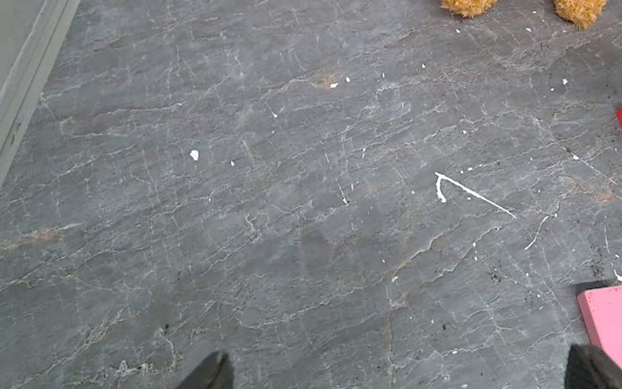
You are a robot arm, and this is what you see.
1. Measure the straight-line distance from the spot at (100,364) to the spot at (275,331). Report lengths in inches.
Roughly 4.3 inches
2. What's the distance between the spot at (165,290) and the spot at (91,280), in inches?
Roughly 2.2 inches
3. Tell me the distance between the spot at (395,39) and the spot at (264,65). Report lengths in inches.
Roughly 5.0 inches
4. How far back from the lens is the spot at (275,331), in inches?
Roughly 12.3 inches
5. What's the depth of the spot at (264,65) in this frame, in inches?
Roughly 16.5 inches
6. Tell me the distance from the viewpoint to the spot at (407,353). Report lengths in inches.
Roughly 11.3 inches
